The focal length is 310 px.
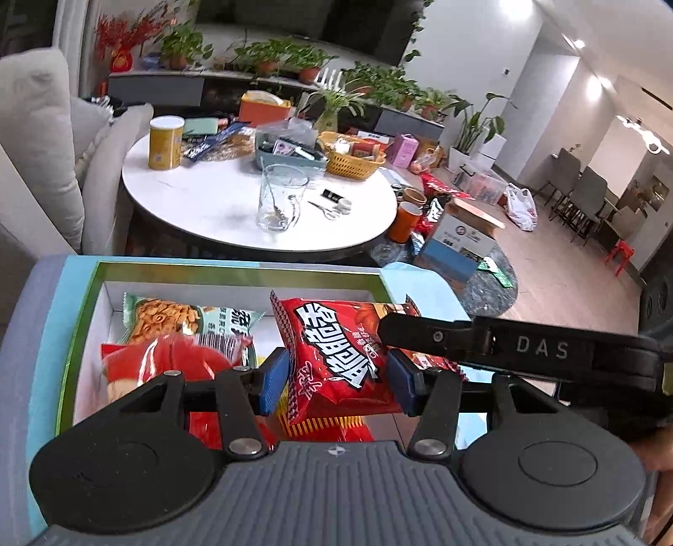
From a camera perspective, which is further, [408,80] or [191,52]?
[408,80]

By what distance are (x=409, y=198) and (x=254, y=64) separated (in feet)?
5.411

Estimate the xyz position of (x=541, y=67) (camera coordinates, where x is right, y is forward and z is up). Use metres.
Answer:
(2.418, 2.480, 2.526)

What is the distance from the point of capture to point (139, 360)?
0.537 feet

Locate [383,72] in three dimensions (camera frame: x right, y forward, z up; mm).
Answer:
(368, 2066, 1636)

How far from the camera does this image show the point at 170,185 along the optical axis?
0.600 meters

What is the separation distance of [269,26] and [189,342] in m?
2.302

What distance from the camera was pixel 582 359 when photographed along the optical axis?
7.5cm

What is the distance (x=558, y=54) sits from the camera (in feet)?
7.621

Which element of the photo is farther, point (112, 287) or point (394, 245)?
point (394, 245)

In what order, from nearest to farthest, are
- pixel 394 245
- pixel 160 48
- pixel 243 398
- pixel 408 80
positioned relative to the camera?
1. pixel 243 398
2. pixel 394 245
3. pixel 160 48
4. pixel 408 80

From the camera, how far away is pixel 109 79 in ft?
4.256

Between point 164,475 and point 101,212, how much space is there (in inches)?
24.99

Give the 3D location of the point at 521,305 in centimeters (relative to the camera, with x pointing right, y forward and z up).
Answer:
(102.4, 152.7, -13.1)

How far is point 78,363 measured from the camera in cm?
16.6

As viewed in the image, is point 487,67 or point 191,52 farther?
point 487,67

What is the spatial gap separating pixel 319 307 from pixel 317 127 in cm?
101.5

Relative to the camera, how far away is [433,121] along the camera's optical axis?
2.411 m

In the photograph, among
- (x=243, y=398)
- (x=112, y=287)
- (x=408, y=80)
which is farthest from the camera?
(x=408, y=80)

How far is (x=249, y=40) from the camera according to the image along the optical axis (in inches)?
64.37

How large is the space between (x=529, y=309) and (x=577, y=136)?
3693mm

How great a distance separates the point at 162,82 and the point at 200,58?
307 mm

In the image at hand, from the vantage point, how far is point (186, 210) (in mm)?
558
